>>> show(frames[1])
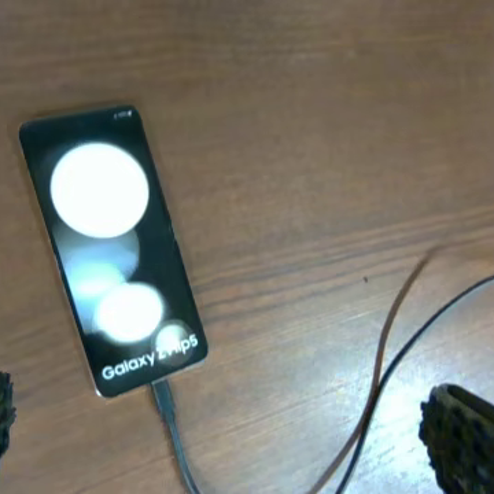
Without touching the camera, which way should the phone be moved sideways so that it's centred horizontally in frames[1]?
Right.
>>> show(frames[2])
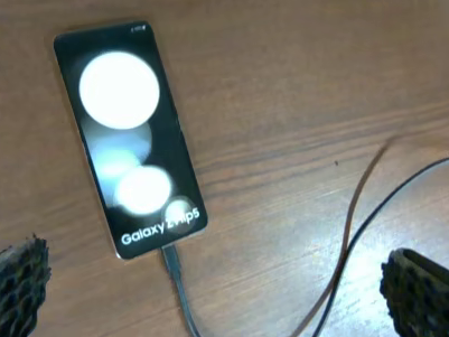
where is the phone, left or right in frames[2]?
Left.
